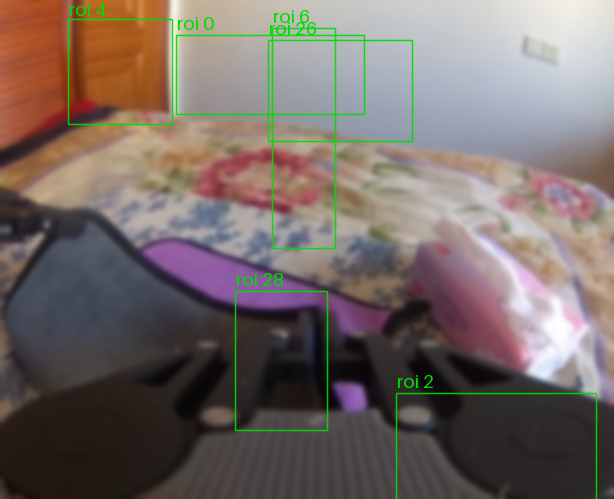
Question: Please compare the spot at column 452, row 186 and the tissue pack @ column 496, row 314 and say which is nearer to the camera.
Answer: The nearer one is the tissue pack @ column 496, row 314.

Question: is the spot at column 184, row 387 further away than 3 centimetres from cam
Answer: yes

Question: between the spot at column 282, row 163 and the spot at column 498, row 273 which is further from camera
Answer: The spot at column 282, row 163 is more distant.

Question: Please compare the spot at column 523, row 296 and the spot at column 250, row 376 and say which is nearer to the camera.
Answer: The spot at column 250, row 376, by the look of it.

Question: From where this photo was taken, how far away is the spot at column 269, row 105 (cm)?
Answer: About 156.6 centimetres.

